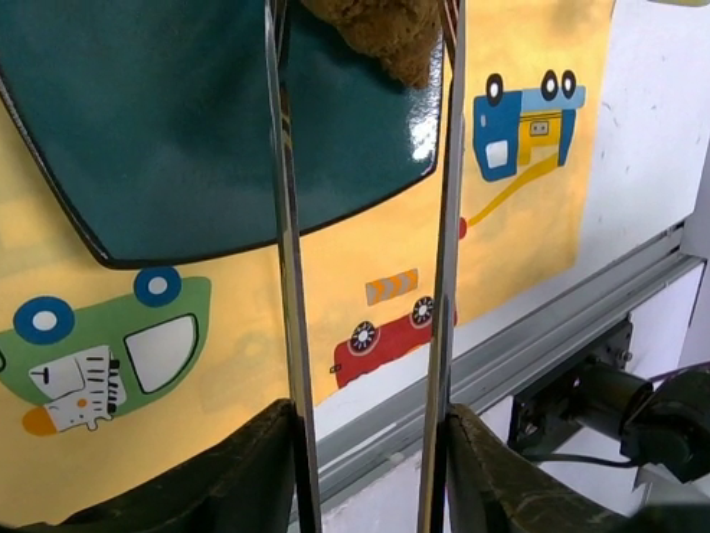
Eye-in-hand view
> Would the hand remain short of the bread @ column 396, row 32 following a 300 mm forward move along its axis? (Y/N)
N
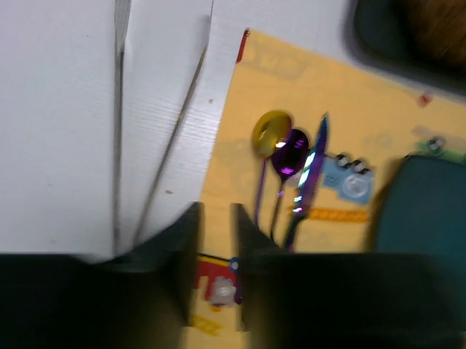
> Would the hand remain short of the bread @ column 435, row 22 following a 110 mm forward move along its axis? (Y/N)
Y
